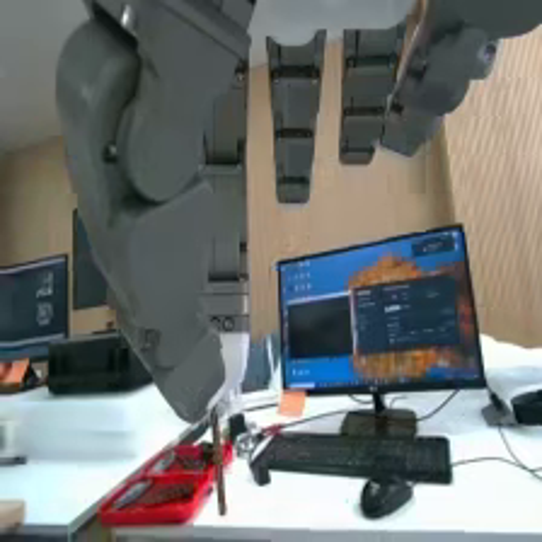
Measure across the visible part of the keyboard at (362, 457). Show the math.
Real size: about 42.6 cm
Edge pixels: (262, 453), (449, 461)
Size in the image = sqrt((449 - 262)^2 + (461 - 453)^2) = 187 px
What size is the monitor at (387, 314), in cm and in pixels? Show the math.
Real size: about 52.2 cm
Edge pixels: (282, 326), (472, 305)
Size in the image = sqrt((472 - 282)^2 + (326 - 305)^2) = 191 px
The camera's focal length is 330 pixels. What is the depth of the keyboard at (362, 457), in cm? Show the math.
Distance from the camera = focal length * real size / size in the image = 330 * 42.6 / 187 = 75.2 cm
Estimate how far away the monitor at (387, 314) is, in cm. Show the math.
Distance from the camera = focal length * real size / size in the image = 330 * 52.2 / 191 = 90.2 cm
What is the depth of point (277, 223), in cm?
281.4
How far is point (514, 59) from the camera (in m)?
2.220
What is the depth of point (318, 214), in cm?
271.7
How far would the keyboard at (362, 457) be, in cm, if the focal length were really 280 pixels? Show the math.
Distance from the camera = focal length * real size / size in the image = 280 * 42.6 / 187 = 63.8 cm
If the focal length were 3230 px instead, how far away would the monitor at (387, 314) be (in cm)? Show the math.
Distance from the camera = focal length * real size / size in the image = 3230 * 52.2 / 191 = 882.8 cm
